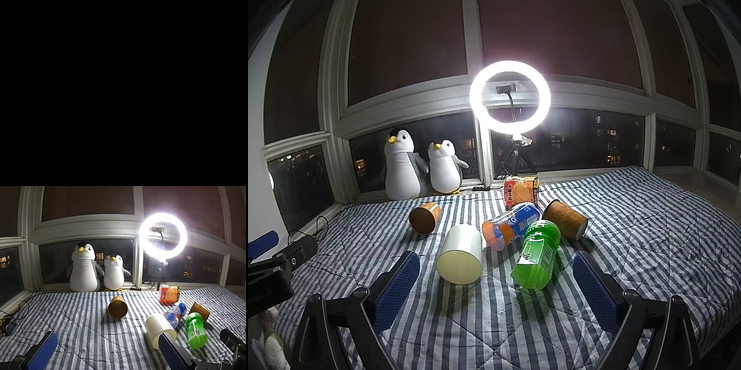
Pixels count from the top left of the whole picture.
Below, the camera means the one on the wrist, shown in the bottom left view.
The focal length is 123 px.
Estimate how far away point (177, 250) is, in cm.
58.6
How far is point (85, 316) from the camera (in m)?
0.484
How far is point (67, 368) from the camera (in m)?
0.256
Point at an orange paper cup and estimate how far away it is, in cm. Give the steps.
Location: (118, 307)
Edges: (109, 314), (125, 302)
Size in pixels = sqrt((125 - 109)^2 + (314 - 302)^2) = 20 px
Physical size ≈ 7.5 cm
Depth = focal length * physical size / size in pixels = 123 * 7.5 / 20 = 46.1 cm
